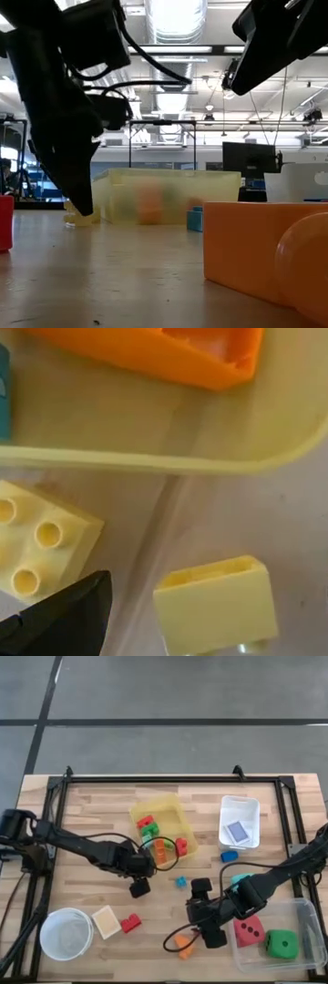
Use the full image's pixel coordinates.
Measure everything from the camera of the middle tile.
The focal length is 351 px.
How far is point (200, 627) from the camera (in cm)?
9.5
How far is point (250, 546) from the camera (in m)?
0.13
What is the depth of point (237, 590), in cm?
9.5
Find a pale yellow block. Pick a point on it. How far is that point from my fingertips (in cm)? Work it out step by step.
Where the fingertips would meet: pixel (223, 583), depth ≈ 11.0 cm
Pale yellow block: pixel (216, 608), depth ≈ 9.5 cm
Forward = object depth − fingertip depth = 9.5 − 11.0 = -1.5 cm
Right of the fingertips ≈ -0.3 cm
Down from the fingertips ≈ 0.4 cm
Straight-line distance = √(forward² + right² + down²) = √((-1.5)² + (-0.3)² + 0.4²) = 1.6 cm
